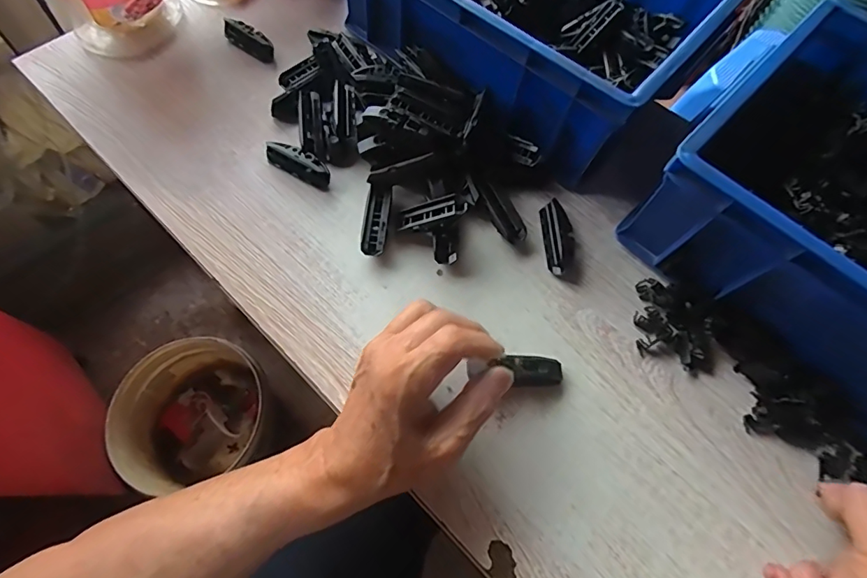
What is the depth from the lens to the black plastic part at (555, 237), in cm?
43.0
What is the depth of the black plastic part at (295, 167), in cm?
45.9
